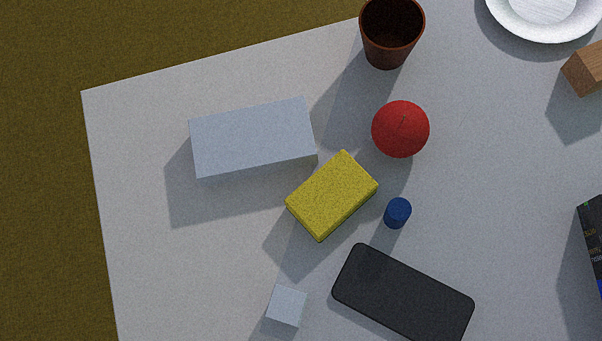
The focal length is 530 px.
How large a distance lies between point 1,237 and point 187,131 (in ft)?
3.503

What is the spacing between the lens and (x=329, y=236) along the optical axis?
2.185 feet

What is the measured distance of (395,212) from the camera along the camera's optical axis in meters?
0.619

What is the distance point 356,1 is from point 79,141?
939 mm

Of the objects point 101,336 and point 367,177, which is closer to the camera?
point 367,177

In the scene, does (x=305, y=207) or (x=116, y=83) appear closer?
(x=305, y=207)

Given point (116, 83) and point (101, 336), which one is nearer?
point (116, 83)

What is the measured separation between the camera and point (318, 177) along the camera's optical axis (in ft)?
2.146

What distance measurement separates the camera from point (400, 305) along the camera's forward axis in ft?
2.063

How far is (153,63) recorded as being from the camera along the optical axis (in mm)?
1638

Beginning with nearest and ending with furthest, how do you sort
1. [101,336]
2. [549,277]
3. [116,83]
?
1. [549,277]
2. [116,83]
3. [101,336]

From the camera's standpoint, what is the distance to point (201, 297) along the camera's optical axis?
65.3 cm

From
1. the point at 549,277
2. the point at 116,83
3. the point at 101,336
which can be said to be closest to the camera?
the point at 549,277

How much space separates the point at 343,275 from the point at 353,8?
1.198 m

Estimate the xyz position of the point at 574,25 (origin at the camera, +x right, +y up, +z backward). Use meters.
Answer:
(0.369, 0.195, -0.720)

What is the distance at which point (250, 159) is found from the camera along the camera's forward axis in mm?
663

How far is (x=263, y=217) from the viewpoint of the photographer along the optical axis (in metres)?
0.678

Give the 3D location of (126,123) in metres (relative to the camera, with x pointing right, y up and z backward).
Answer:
(-0.237, 0.064, -0.728)

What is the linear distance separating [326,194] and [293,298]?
0.423 ft

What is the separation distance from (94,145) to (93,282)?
85.0cm

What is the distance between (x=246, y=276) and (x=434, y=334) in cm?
23.2

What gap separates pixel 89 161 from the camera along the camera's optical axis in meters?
1.554

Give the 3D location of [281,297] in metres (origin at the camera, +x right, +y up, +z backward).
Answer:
(-0.022, -0.145, -0.610)
